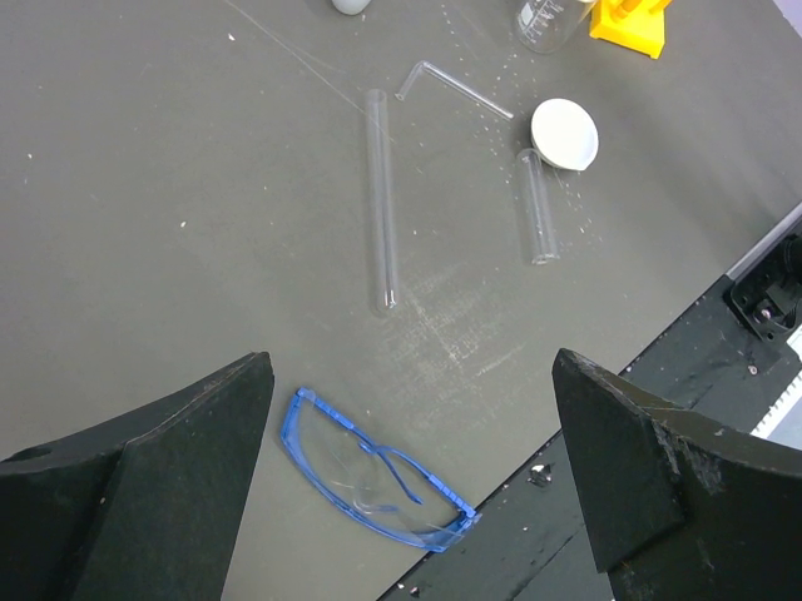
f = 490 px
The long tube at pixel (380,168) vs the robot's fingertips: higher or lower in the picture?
In the picture, the long tube at pixel (380,168) appears higher than the robot's fingertips.
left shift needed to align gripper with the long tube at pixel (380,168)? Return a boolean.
true
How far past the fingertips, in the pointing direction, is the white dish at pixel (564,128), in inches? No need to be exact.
Roughly 12 in ahead of the tips.
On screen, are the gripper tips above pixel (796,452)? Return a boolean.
True.
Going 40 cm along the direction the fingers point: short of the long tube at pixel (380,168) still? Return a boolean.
false
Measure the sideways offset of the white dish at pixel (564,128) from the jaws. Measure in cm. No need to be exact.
Estimate: 13 cm right.
